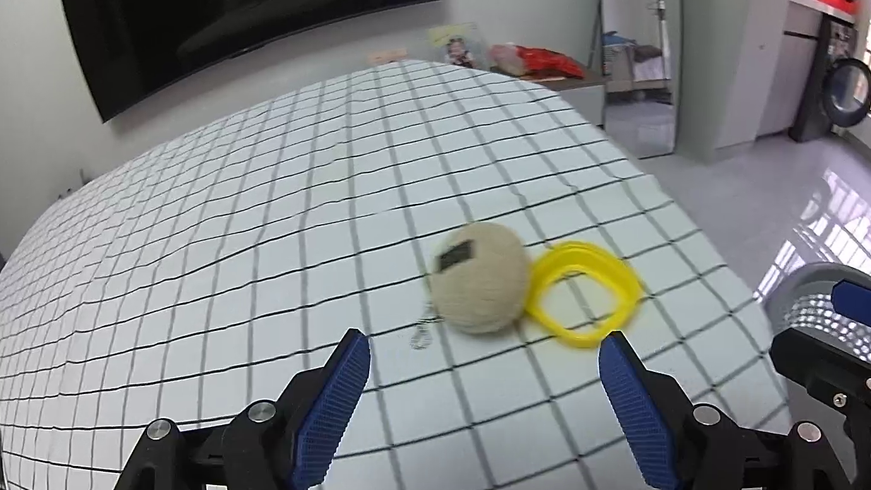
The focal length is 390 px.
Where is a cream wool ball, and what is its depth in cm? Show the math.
Location: (479, 278)
Edge pixels: (467, 332), (491, 223)
Size in the image = √((491 − 467)² + (332 − 223)²) = 112 px
Actual size ≈ 6.7 cm
Depth = focal length × actual size / size in the image = 390 × 6.7 / 112 = 23.3 cm
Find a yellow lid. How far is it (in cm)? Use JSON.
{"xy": [570, 258], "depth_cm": 26.8}
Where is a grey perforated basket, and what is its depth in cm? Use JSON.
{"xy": [801, 301], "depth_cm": 29.8}
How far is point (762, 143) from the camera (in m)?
1.730
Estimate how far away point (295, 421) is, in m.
0.070
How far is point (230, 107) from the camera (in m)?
1.167
